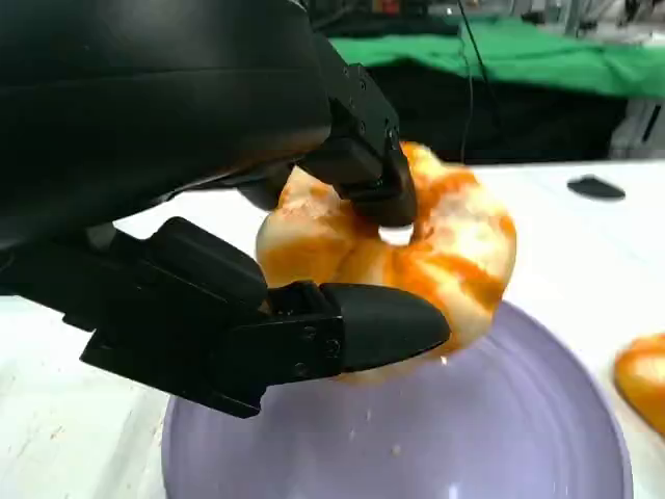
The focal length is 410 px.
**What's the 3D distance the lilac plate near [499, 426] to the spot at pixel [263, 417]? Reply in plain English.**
Estimated: 4.5 inches.

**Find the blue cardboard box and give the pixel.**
I can't see the blue cardboard box here.

